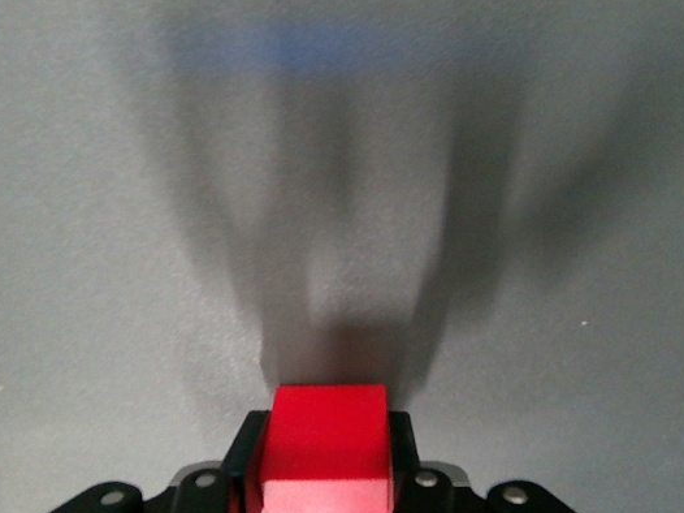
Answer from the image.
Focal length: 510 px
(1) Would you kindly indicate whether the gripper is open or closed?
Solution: Closed around an object
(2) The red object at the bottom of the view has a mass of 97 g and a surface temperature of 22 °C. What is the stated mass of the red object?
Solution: 97 g
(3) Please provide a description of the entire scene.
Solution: A red, block-shaped object is positioned between two black gripper jaws with metal fasteners at the bottom of the view. The background is a plain grey surface marked by several soft, overlapping shadows. A blurred bluish band is visible near the top.
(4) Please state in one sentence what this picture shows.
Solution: The picture shows a red block-shaped object between the black jaws of a gripper, set against a plain grey surface.
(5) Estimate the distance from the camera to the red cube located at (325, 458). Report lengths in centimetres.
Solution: 13.5cm
